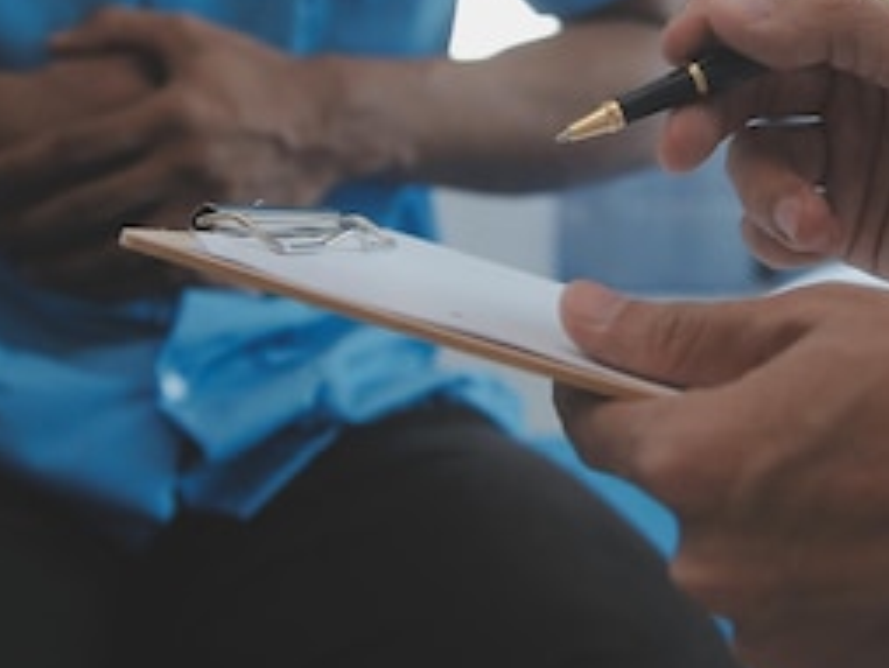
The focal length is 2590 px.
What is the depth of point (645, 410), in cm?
52.6
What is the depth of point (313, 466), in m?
0.807
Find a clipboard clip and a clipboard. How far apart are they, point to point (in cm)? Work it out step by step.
Clipboard clip: pixel (295, 229), depth ≈ 59.8 cm
Clipboard: pixel (386, 285), depth ≈ 54.7 cm
Gap in the image plane ≈ 2.9 cm
Depth gap = 59.8 − 54.7 = 5.1 cm
Straight-line distance = √(gap in the image plane² + depth gap²) = √(2.9² + 5.1²) = 5.9 cm
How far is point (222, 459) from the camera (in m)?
0.799
